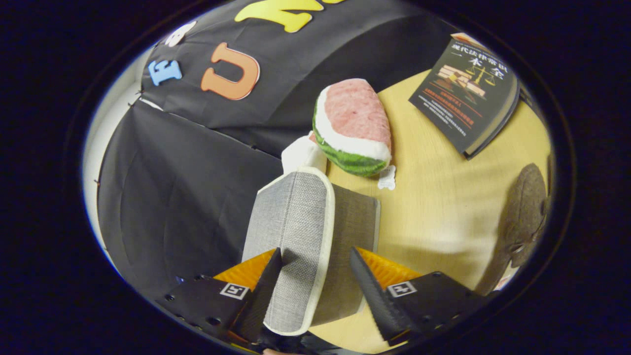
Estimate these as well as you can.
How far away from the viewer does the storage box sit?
14.5 cm.
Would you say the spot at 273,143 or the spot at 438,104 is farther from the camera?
The spot at 273,143.
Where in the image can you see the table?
434,197
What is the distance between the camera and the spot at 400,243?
21.7 cm.
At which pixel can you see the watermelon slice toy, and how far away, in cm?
352,128, 24.9 cm
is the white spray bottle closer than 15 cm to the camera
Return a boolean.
Not visible.
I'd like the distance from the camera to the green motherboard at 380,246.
Not found.
